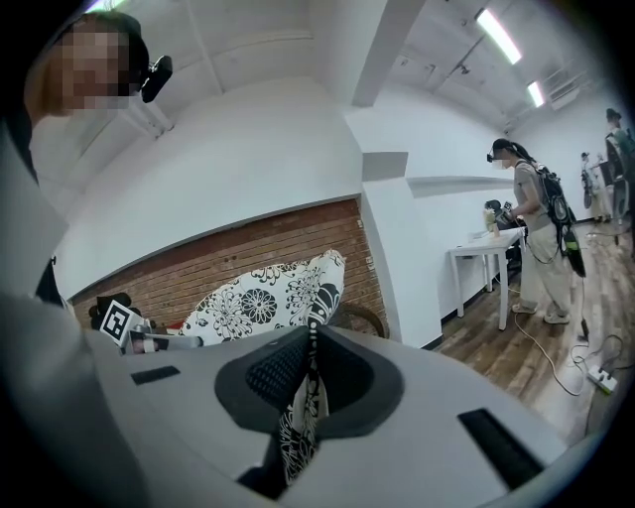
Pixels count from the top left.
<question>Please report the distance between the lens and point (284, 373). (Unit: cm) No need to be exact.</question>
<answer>That's 7 cm.</answer>
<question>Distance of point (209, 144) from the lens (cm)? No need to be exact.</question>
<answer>Close to 46 cm.</answer>
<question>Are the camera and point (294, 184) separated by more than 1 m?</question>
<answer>No</answer>
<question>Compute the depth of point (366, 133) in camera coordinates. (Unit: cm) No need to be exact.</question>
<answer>The depth is 45 cm.</answer>
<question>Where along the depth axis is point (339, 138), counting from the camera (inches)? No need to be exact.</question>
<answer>I'd estimate 19 in.</answer>
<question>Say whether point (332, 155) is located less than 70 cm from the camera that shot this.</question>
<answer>Yes</answer>
